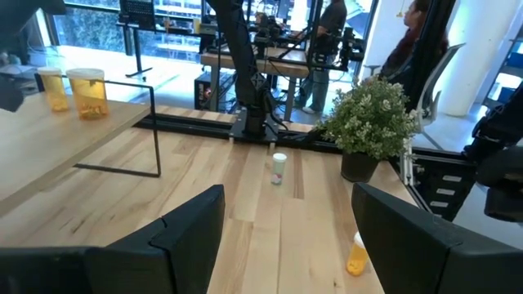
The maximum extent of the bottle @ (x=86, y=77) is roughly 7.1 centimetres.
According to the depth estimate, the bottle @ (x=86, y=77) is 35.3 centimetres from the camera.
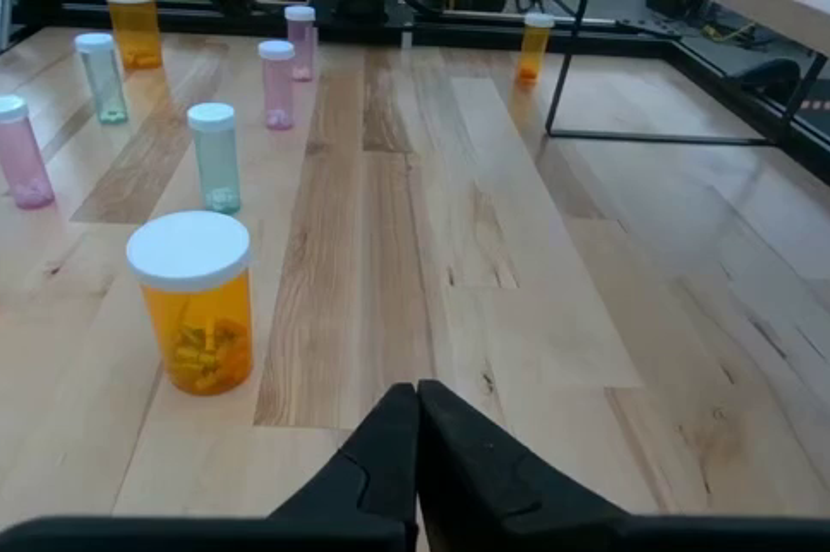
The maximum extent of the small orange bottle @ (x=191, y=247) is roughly 7.5 centimetres.
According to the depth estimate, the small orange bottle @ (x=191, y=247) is 20.6 centimetres from the camera.
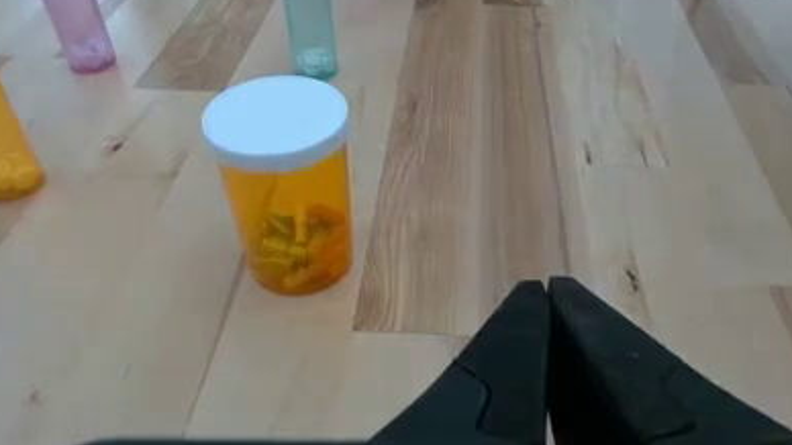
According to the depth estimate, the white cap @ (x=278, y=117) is 20.7 centimetres from the camera.
